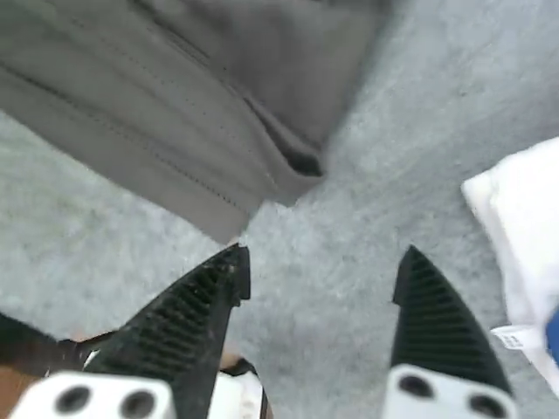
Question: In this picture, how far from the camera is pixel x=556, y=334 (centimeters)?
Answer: The camera is 14.3 cm from pixel x=556, y=334.

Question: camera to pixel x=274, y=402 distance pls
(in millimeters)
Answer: About 217 mm.

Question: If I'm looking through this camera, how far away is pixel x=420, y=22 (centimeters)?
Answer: The depth is 12.6 cm.

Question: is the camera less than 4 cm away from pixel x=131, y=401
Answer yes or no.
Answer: No

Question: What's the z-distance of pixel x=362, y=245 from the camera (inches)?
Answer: Depth: 6.7 in.

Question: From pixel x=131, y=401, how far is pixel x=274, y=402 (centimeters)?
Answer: They're about 16.3 cm apart.

